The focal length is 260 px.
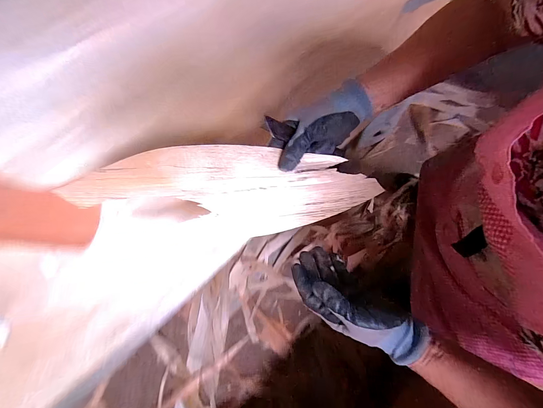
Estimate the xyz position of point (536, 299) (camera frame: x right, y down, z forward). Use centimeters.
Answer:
(22.4, 8.1, 21.8)

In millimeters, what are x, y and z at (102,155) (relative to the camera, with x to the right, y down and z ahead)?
(-304, -88, 464)

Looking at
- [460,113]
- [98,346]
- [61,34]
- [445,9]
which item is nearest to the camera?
[445,9]

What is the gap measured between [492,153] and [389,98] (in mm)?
152

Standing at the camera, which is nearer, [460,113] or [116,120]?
[116,120]

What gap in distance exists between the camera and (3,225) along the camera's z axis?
0.41 m

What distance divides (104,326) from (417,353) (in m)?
0.42

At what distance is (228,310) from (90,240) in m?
0.76

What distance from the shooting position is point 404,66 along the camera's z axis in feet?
1.06

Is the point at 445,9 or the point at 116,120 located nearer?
the point at 445,9

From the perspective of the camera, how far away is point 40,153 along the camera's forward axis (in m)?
0.47

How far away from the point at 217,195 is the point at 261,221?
0.07 m

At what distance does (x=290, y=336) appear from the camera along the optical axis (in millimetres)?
993

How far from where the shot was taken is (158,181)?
32.0 cm

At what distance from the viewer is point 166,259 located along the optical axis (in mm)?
416

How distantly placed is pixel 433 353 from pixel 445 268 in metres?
0.26

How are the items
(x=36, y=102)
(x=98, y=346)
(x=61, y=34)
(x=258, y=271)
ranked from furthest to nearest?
(x=258, y=271) > (x=61, y=34) > (x=36, y=102) > (x=98, y=346)

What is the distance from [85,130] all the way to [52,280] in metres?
0.27

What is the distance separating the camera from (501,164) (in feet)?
0.71

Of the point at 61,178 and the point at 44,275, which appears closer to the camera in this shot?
the point at 44,275

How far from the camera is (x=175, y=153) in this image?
12.77 inches

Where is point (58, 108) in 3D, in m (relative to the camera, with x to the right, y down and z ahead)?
(-0.414, -0.186, 0.501)

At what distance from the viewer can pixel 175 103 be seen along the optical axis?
1.584ft
